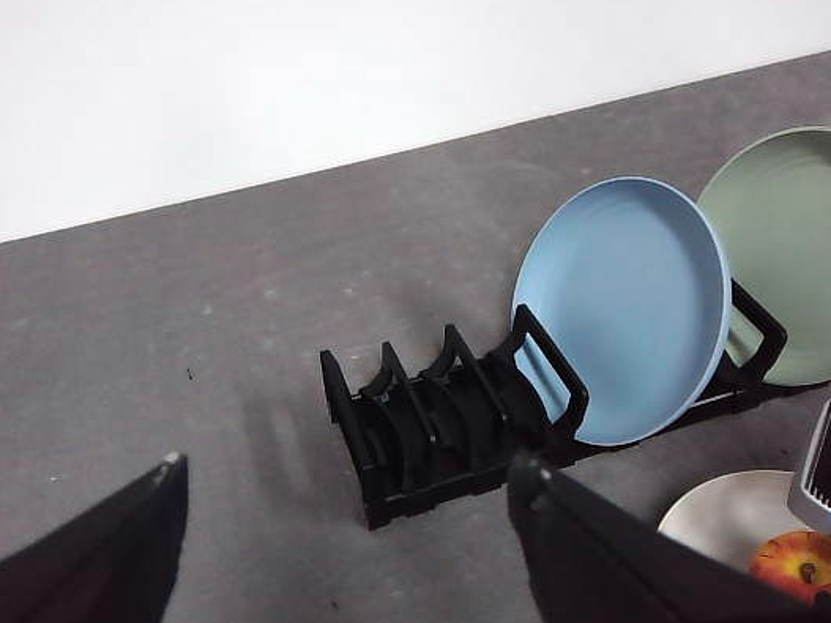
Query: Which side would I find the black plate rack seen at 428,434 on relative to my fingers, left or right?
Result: right
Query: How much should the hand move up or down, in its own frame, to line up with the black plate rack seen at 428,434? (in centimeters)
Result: 17.1 centimeters down
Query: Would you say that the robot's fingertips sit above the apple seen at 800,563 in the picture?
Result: yes
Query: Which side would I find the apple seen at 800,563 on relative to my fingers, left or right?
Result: right
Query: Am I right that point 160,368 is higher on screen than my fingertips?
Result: yes
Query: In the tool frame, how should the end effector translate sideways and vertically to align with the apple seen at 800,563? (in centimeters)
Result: 26.4 centimeters right and 20.4 centimeters down
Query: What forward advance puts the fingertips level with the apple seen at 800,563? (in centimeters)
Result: ~23.4 centimeters
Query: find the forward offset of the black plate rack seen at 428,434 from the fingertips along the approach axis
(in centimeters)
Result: ~33.0 centimeters
